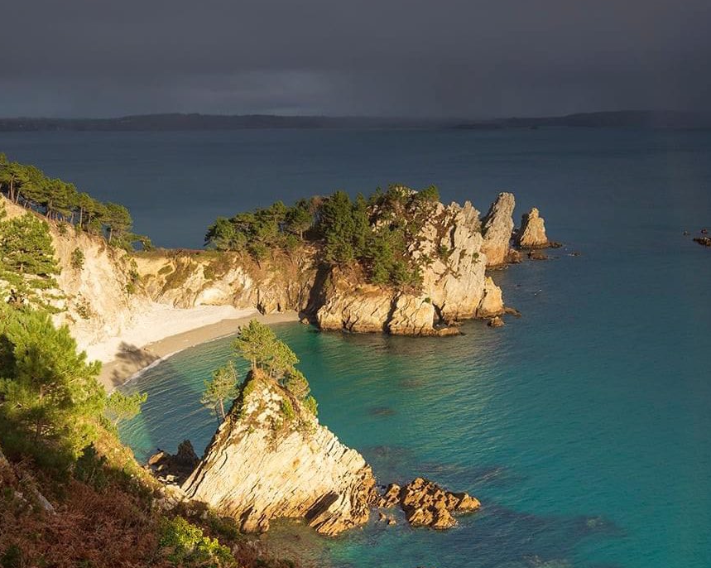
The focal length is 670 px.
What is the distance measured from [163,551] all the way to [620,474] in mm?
42074

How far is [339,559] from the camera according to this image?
43503mm

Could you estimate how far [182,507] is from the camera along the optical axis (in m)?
30.2

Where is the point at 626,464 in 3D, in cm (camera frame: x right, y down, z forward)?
(2154, 1444, 5489)

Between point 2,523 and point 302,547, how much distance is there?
30309mm

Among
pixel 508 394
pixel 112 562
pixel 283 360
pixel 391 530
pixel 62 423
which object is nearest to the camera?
pixel 112 562

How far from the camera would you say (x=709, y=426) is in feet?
202

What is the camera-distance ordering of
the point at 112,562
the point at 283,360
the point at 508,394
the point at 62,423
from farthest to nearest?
the point at 508,394
the point at 283,360
the point at 62,423
the point at 112,562

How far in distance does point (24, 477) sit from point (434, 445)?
41.8 m

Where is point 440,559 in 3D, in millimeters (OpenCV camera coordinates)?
(5416, 17665, 43486)

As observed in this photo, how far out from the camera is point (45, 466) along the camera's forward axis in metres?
24.3

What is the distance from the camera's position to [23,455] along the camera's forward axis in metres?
24.0

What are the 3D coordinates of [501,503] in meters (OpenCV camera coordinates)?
(10.58, 16.05, 49.68)

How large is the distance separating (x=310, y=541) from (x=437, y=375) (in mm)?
31729

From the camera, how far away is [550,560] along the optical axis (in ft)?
142

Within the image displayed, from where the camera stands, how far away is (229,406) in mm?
66114

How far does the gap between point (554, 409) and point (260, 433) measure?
3128 cm

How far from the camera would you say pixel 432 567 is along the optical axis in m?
42.7

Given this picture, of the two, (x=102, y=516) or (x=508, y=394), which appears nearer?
(x=102, y=516)

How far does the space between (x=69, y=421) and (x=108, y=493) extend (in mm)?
4485

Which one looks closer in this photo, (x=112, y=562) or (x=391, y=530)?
(x=112, y=562)

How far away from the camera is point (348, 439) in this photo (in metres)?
59.7

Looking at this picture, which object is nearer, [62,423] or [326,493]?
[62,423]
